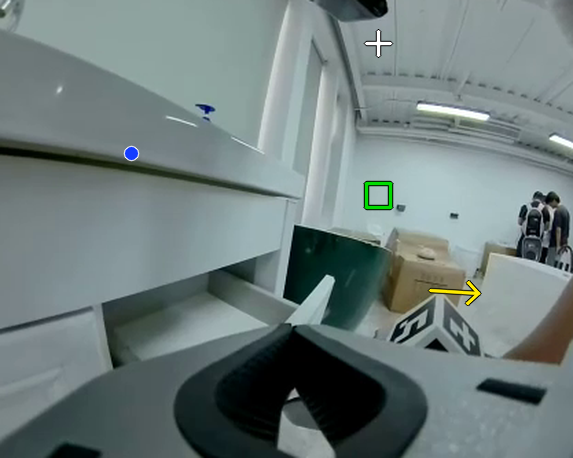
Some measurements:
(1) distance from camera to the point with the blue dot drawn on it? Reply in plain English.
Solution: The point with the blue dot drawn on it is at a depth of 0.11 metres.
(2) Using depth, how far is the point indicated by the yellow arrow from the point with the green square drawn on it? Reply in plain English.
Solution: In the real scene, the point indicated by the yellow arrow and the point with the green square drawn on it are separated by 2.69 metres, point to point.
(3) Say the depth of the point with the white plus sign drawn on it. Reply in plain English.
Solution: Relative to the camera, the point with the white plus sign drawn on it sits at a depth of 1.98 metres.
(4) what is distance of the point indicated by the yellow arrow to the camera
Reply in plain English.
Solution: The point indicated by the yellow arrow is at a depth of 2.22 metres.
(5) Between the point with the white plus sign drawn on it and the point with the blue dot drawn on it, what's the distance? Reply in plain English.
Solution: The real-world distance between the point with the white plus sign drawn on it and the point with the blue dot drawn on it is approximately 3.27 metres.
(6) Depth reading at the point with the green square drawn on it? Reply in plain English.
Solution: Along the camera's viewing axis, the point with the green square drawn on it is 4.21 metres out.
